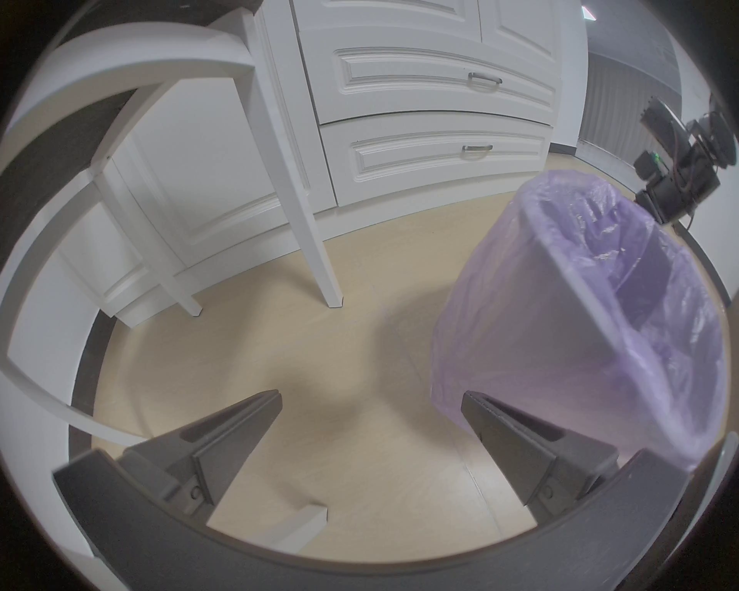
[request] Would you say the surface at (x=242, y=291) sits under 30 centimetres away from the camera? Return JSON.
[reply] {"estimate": false}
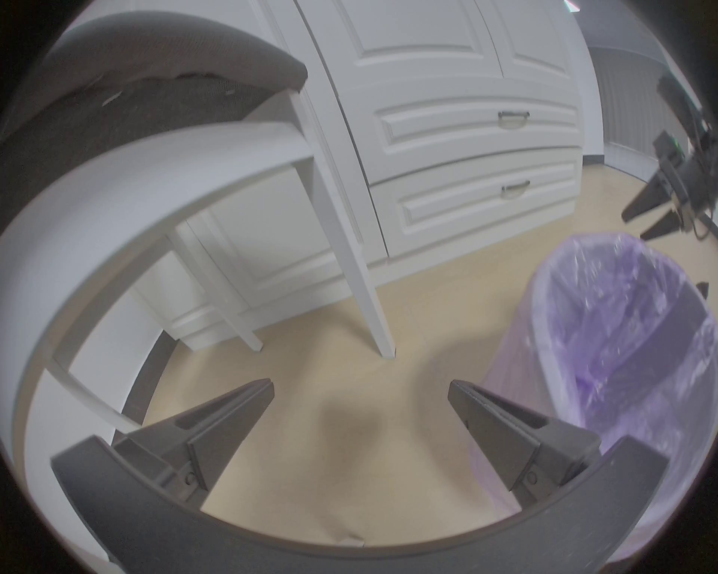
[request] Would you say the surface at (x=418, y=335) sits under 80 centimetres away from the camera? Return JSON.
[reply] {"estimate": true}
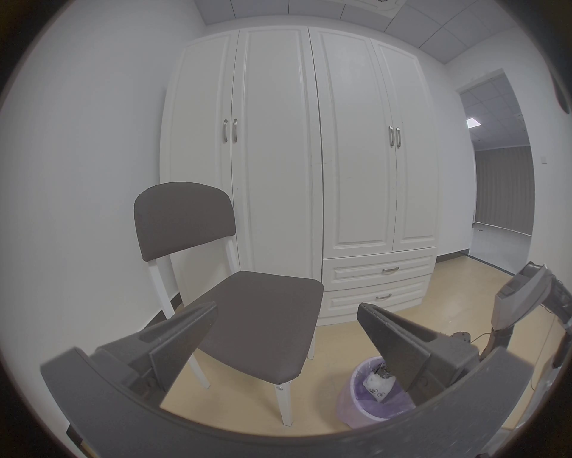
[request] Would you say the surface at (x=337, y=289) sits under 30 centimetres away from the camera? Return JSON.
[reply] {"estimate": false}
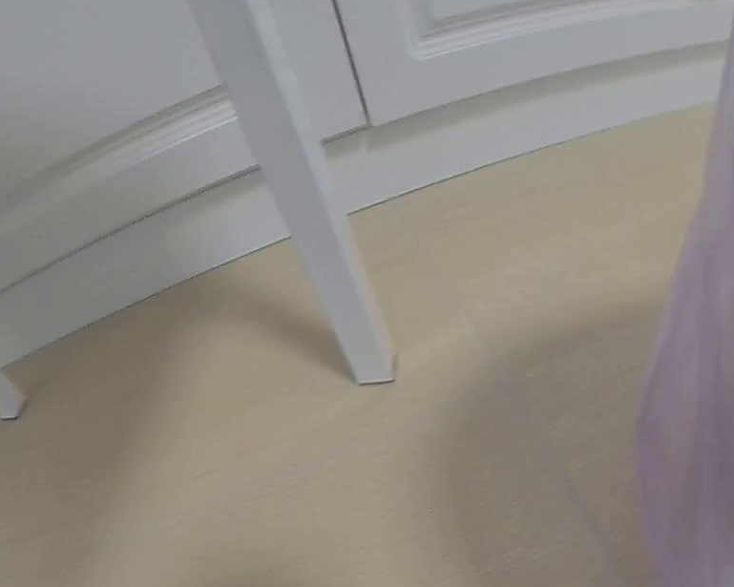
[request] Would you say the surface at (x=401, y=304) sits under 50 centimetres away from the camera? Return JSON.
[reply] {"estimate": true}
